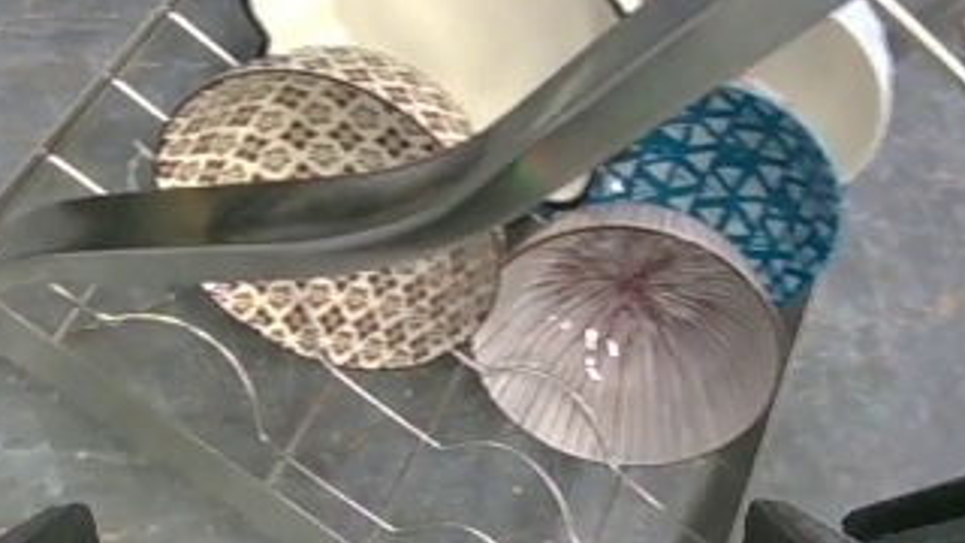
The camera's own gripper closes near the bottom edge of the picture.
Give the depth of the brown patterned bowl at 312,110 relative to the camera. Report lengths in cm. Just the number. 38.0
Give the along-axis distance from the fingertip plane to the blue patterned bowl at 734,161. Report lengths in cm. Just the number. 25.1
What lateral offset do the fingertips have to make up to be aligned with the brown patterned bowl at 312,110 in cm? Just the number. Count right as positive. -3.5
